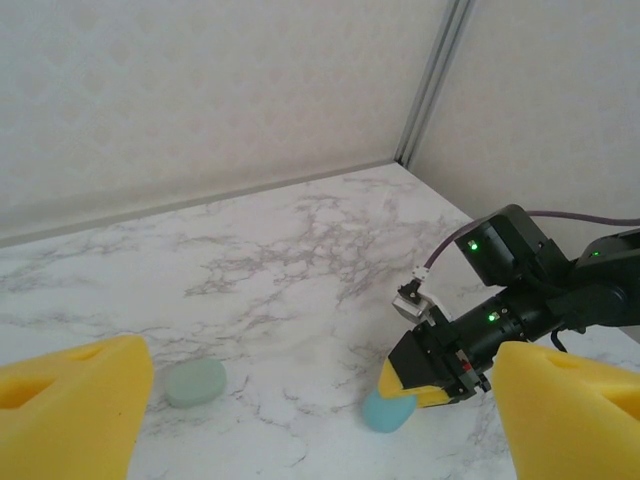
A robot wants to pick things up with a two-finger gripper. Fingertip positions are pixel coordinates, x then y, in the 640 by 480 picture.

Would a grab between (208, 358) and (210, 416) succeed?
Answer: Yes

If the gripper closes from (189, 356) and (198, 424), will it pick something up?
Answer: Yes

